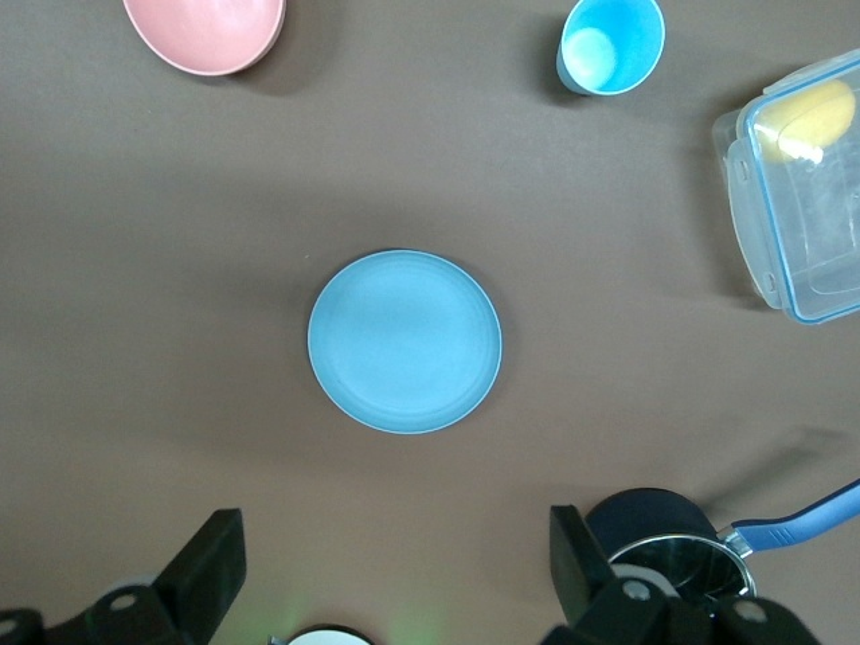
[request] To reach the pink plate at pixel (204, 36) from the image centre, should the gripper move towards or away from the image's left edge?
[reply] towards
[request] If the hand sits mid-frame, which side of it, right or left, has more room to spare because of the pink plate at pixel (204, 36)?
[reply] right
